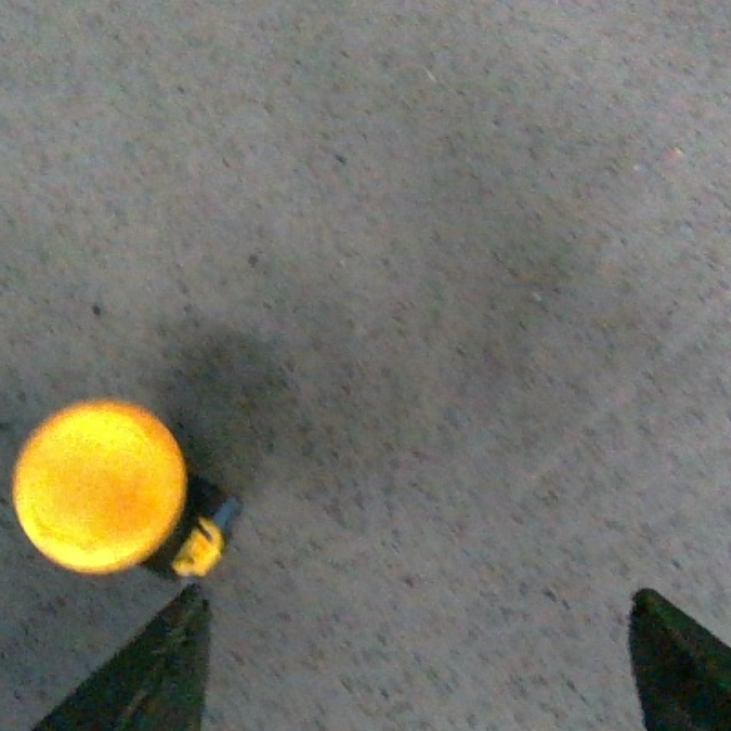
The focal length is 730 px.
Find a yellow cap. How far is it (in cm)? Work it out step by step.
Location: (99, 478)
Endpoints: (99, 400), (99, 573)
Apparent size = 573 − 400 = 173 px
True size ≈ 3.8 cm
Depth = focal length × true size ÷ apparent size = 730 × 3.8 ÷ 173 = 16.0 cm
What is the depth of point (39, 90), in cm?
25.9
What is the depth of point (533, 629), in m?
0.216
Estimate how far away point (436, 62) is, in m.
0.265
